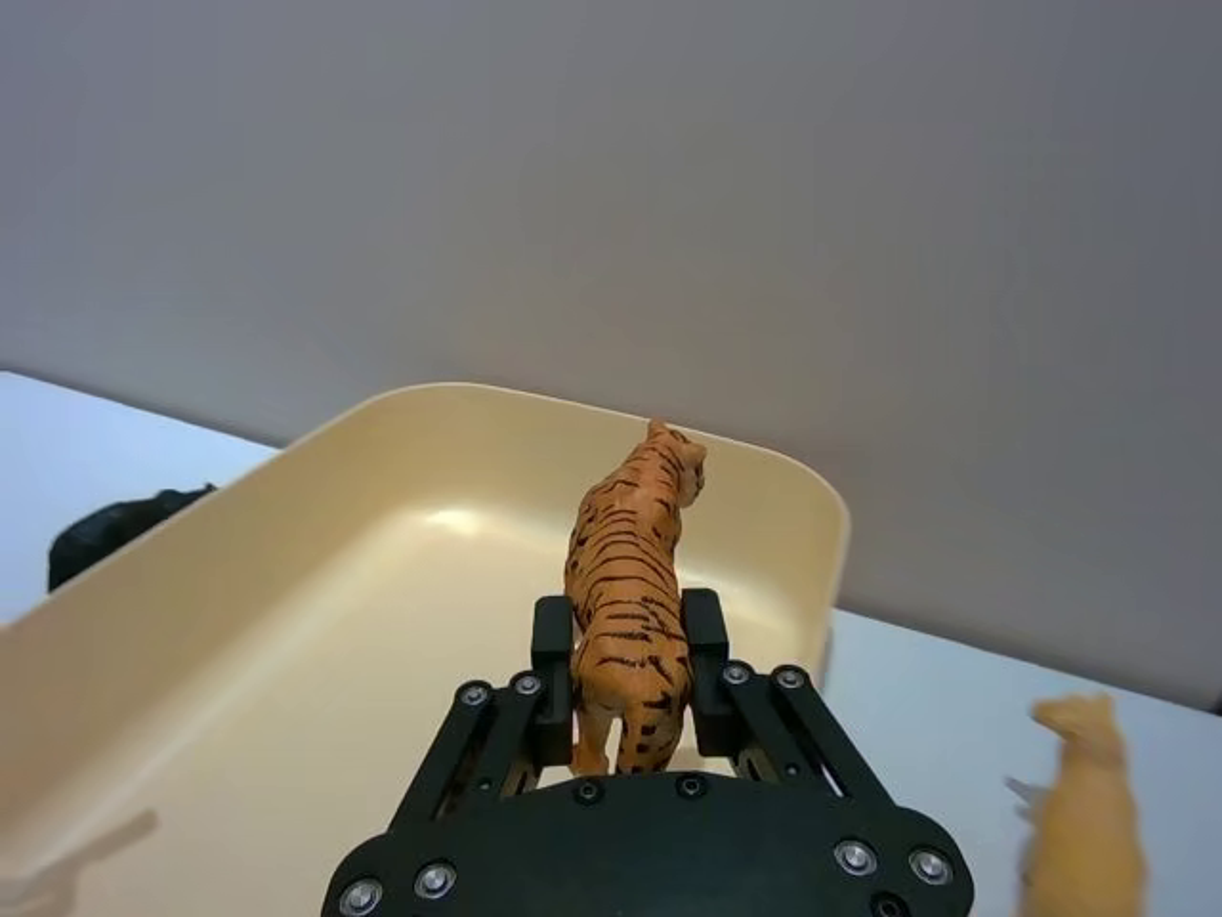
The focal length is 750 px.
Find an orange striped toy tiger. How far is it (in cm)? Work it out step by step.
Pixel: (634, 583)
Edge pixels: (566, 594), (678, 602)
Apparent size = sqrt((678 - 566)^2 + (602 - 594)^2) = 112 px
True size ≈ 2.6 cm
Distance = focal length * true size / apparent size = 750 * 2.6 / 112 = 17.4 cm
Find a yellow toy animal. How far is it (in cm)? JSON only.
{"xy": [1085, 812], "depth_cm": 23.2}
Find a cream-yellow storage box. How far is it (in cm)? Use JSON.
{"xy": [230, 633], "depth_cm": 32.7}
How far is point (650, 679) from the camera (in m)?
0.157
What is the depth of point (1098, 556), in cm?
32.3
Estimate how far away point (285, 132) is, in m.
0.370
